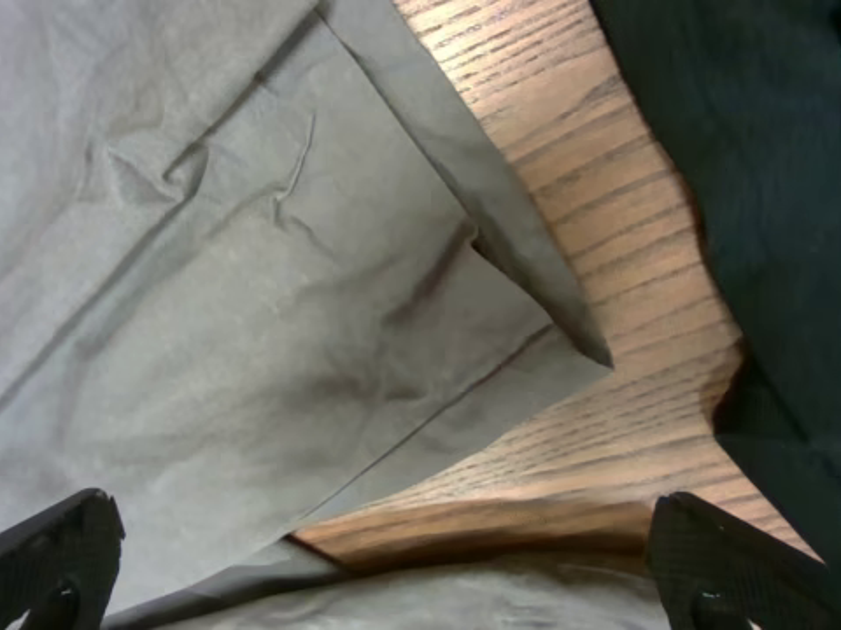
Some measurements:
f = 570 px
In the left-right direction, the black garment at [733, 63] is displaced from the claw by 9.4 centimeters to the right.
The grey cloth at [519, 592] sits 21.3 centimeters from the camera.
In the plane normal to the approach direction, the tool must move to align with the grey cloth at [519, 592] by 5.1 centimeters to the right and 11.3 centimeters down.
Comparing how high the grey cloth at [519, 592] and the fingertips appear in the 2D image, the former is lower.
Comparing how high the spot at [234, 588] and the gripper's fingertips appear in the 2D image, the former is lower.
